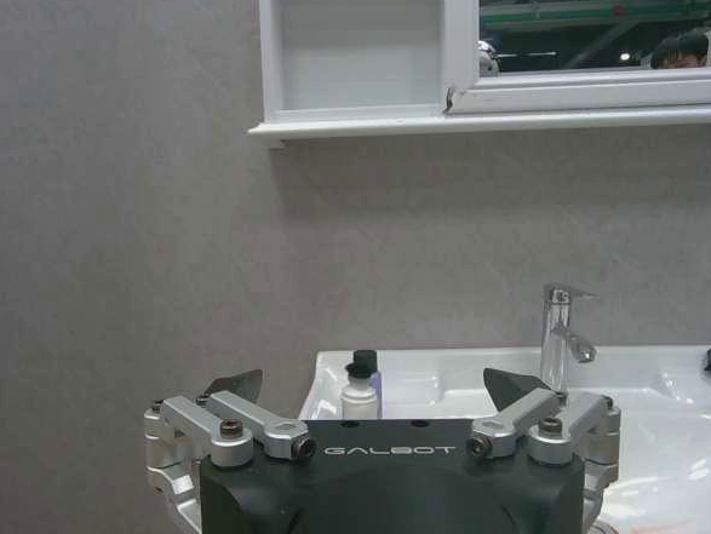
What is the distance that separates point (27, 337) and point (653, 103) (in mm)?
1142

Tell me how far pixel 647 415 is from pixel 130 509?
3.124ft

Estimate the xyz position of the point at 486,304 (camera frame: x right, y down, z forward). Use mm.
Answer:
(231, 67, 847)

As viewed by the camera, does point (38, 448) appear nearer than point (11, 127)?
No

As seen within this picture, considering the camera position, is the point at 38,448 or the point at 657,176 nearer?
the point at 657,176

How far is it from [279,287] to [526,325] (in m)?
0.446

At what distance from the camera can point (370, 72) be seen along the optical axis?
0.809 metres

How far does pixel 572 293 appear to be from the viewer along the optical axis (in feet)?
2.380

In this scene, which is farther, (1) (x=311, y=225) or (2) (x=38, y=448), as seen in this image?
(2) (x=38, y=448)

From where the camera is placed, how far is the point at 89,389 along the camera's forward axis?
2.962 feet

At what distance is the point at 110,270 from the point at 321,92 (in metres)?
0.503

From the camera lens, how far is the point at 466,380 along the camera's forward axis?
0.833 meters

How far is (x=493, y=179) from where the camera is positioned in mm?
821

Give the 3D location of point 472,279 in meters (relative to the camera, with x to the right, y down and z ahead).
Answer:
(0.207, 0.021, 0.843)

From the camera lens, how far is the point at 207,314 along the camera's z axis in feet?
2.870

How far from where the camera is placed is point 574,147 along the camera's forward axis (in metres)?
0.808

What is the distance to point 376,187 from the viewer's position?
32.78 inches

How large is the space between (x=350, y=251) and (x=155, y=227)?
35.8 cm

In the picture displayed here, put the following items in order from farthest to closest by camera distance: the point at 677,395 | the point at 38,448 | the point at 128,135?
1. the point at 38,448
2. the point at 128,135
3. the point at 677,395

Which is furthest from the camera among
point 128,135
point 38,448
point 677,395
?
point 38,448

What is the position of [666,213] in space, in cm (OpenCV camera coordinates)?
(53.1, -9.1, 81.4)

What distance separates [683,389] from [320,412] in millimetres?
596

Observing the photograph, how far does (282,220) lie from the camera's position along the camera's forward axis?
84.8cm
